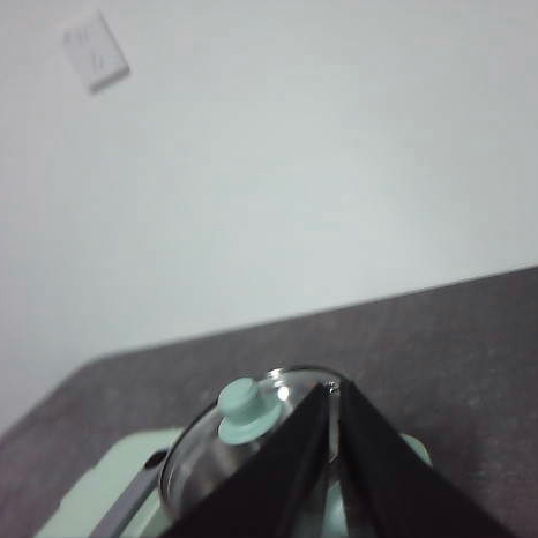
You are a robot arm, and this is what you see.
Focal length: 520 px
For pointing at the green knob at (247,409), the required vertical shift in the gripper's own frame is down.
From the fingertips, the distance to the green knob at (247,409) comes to 9.9 in.
